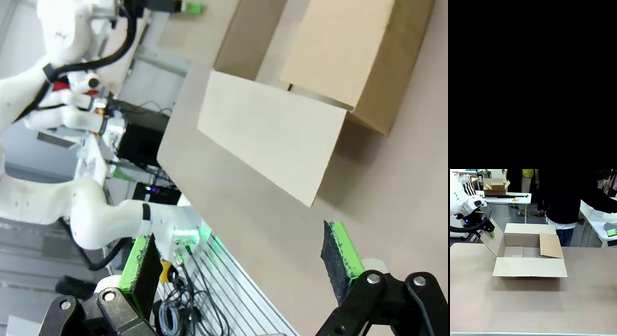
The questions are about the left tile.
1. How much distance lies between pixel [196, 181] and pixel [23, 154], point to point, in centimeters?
492.3 cm
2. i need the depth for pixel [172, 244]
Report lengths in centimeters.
90.2 cm
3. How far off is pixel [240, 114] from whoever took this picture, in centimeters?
49.2 cm
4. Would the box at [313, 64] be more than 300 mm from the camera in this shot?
Yes
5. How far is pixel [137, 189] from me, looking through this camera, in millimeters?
2248 mm
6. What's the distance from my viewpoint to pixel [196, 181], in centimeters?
76.1 cm
